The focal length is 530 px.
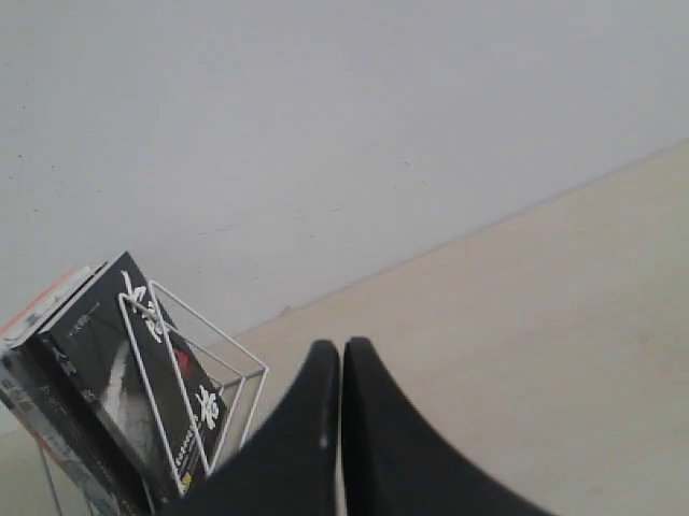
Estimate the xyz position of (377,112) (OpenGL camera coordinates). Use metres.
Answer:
(0.040, 0.143, -0.618)

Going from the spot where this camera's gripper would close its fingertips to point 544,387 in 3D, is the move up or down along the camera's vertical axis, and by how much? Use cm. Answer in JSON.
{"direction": "down", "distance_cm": 8.3}

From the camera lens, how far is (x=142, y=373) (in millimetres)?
479

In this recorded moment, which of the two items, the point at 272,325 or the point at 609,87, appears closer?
the point at 609,87

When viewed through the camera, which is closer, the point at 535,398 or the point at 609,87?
the point at 535,398

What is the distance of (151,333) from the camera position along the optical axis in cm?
51.3

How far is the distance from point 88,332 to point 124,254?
4.02 inches

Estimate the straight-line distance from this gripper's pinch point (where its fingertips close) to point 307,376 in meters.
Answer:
0.03

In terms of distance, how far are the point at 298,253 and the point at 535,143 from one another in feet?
1.05

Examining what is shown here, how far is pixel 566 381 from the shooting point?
400 millimetres

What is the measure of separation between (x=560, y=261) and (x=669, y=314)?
13.7cm

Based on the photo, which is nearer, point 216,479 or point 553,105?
point 216,479

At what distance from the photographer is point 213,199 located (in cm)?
66.8

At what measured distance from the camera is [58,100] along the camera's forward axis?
24.71 inches

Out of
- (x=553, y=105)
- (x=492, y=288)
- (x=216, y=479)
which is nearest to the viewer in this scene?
(x=216, y=479)

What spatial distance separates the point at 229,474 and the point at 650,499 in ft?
1.04

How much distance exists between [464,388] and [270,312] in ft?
1.15

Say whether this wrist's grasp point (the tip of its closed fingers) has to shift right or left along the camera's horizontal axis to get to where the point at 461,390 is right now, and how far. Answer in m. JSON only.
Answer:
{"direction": "right", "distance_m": 0.099}

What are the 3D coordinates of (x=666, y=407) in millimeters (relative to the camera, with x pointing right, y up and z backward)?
(207, -111, -342)

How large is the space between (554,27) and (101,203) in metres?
0.57

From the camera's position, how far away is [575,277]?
0.51m

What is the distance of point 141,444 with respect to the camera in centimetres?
44.7

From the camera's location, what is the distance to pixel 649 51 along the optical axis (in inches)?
22.81

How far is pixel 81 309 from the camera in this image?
1.433ft

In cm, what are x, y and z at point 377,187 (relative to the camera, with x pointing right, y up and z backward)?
(4.2, 5.9, -65.3)

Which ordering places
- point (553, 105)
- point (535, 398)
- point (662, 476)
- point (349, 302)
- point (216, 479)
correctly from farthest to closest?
point (349, 302) > point (553, 105) > point (535, 398) > point (662, 476) > point (216, 479)

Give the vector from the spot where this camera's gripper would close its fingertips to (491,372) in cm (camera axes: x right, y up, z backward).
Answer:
(12.4, -8.3, -32.4)
